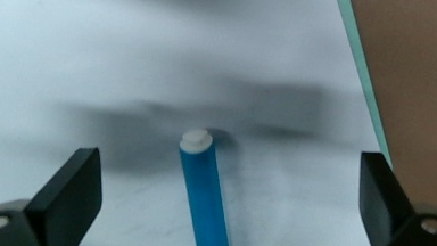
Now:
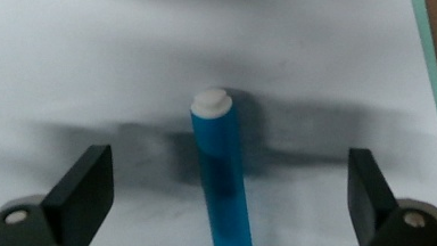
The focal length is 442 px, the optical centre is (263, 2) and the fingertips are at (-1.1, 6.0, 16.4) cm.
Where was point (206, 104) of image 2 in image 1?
[192, 141]
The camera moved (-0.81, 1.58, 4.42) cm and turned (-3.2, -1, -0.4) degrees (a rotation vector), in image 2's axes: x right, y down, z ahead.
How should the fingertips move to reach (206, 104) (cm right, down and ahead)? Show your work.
Same point in image 1: (192, 141)
Lens distortion: small, but there's too little parallax to triangulate reliably
Estimated depth ≈ 16.2 cm
Right of the camera = (x - centre x) × depth / focal length = (206 - 263) × 16.2 / 442 = -2.1 cm
Down from the camera = (y - centre y) × depth / focal length = (104 - 2) × 16.2 / 442 = 3.7 cm
Offset = (right, down, depth) - fingertips = (-2.1, 3.7, 16.2) - (-1.1, 6.0, 16.4) = (-1.0, -2.3, -0.2) cm
Between the fingers? no
